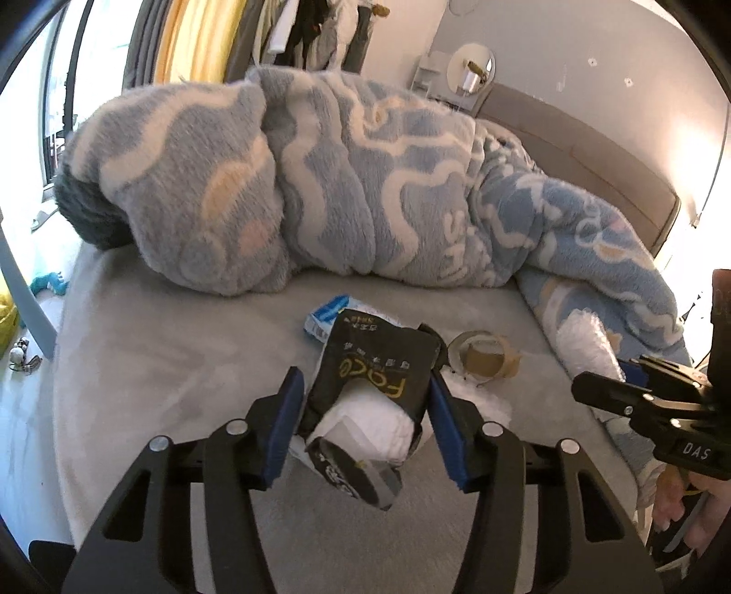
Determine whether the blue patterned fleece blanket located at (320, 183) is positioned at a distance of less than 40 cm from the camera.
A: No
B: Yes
B: Yes
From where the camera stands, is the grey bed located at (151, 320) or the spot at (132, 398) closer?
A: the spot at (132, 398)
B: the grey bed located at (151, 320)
A: the spot at (132, 398)
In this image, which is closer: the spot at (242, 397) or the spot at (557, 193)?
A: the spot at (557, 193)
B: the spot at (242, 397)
B: the spot at (242, 397)
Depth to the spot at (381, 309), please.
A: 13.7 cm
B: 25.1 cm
B: 25.1 cm
